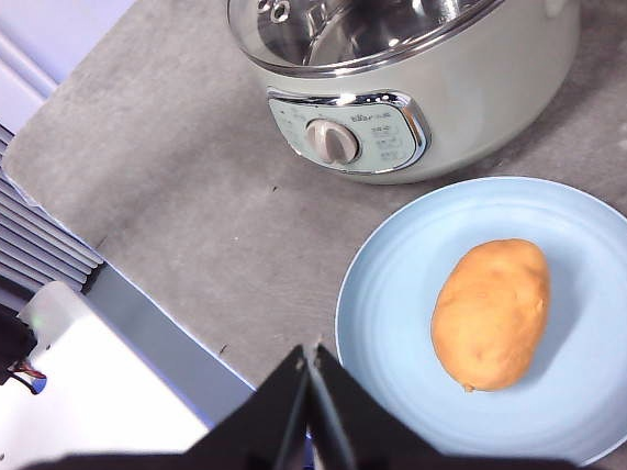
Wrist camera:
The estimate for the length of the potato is 9.5 cm.
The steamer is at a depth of 32.4 cm.
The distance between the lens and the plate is 35.5 cm.
